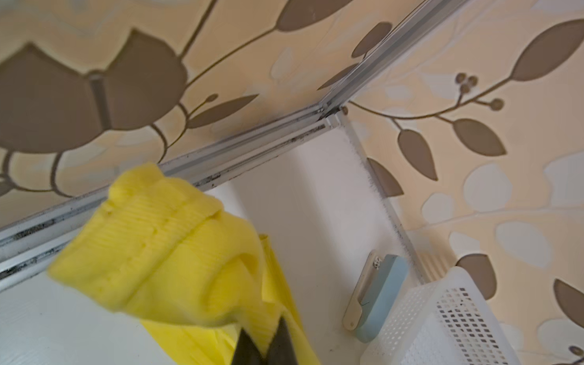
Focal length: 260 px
Camera-wise, point <479, 147> or point <475, 254>, which is closer?
a: point <479, 147>
b: point <475, 254>
Answer: a
What depth would a depth sensor at the camera report for point <68, 71>?
a: 34 cm
b: 49 cm
c: 23 cm
d: 16 cm
Answer: d
How far off is point <441, 83> from point <9, 103>?
a: 55 cm
b: 32 cm
c: 95 cm
Answer: a
Where along the depth axis is point <188, 151>, counting from the camera?
a: 67 cm
b: 154 cm
c: 44 cm
d: 101 cm
Answer: c
